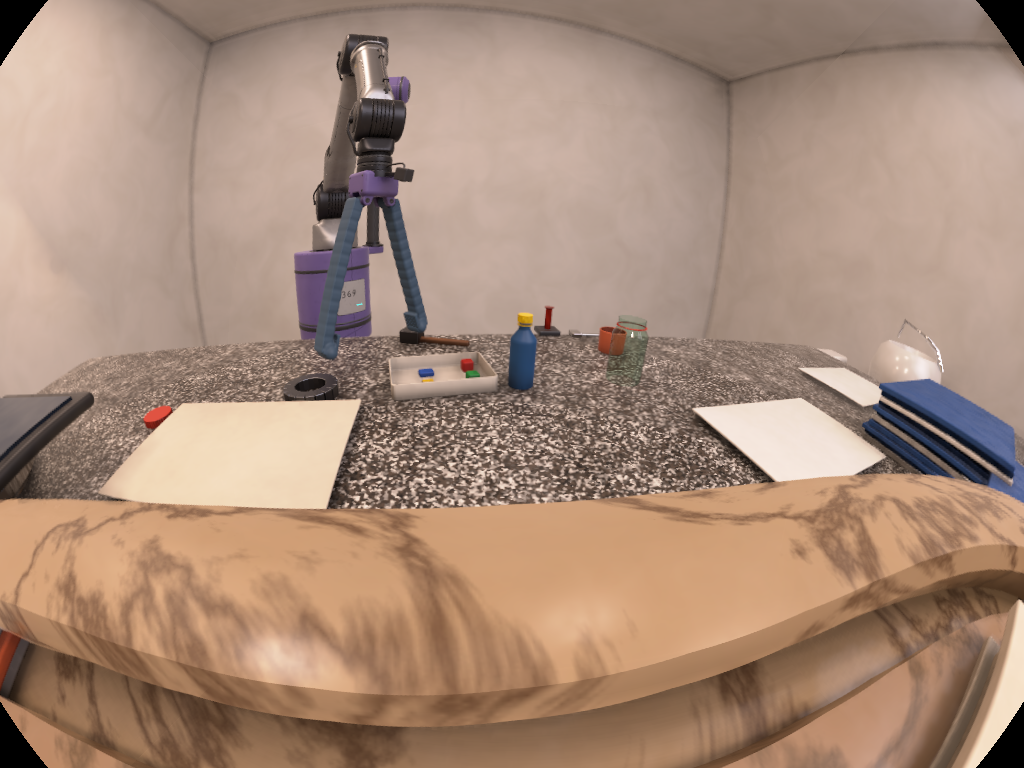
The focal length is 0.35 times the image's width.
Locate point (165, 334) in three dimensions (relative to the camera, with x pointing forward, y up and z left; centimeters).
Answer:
(173.5, 35.3, 247.3)

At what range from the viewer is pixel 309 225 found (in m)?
2.16

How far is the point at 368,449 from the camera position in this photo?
1.448ft

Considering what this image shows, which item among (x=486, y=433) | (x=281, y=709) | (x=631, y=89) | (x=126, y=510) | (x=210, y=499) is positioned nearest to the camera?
(x=281, y=709)

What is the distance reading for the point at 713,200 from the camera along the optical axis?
2.66 meters

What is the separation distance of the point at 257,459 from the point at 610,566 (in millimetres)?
423

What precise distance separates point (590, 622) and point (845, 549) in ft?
0.51

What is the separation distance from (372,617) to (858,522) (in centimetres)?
26.9

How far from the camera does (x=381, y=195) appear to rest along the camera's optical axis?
0.54 meters

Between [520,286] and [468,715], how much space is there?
2.74 metres

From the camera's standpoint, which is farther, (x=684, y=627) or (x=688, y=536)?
(x=688, y=536)

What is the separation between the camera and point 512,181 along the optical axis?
7.682 feet

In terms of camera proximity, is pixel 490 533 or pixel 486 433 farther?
pixel 486 433

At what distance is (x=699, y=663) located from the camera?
0.10 metres

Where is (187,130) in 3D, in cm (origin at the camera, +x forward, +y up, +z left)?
(145.8, 192.2, 246.0)

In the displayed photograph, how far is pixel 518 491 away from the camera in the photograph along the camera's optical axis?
39.2 cm

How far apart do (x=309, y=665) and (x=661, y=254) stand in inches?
128.12

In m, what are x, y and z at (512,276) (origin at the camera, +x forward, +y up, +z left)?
(2.643, 0.806, -0.004)

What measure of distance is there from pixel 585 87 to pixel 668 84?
2.677 feet

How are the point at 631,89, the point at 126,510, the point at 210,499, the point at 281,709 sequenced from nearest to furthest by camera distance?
the point at 281,709 < the point at 126,510 < the point at 210,499 < the point at 631,89

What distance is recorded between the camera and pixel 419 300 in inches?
27.70

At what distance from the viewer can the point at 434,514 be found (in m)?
0.18
